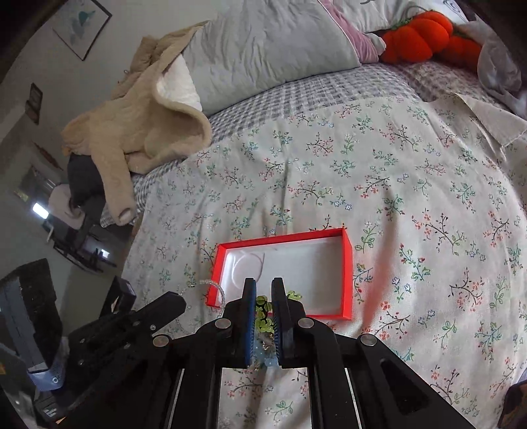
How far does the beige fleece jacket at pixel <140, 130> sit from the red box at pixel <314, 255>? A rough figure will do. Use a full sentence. Taking depth into account, the red box at pixel <314, 255> and the beige fleece jacket at pixel <140, 130> are 39 inches apart.
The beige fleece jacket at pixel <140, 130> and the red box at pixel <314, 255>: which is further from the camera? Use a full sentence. Of the beige fleece jacket at pixel <140, 130> and the red box at pixel <314, 255>, the camera is farther from the beige fleece jacket.
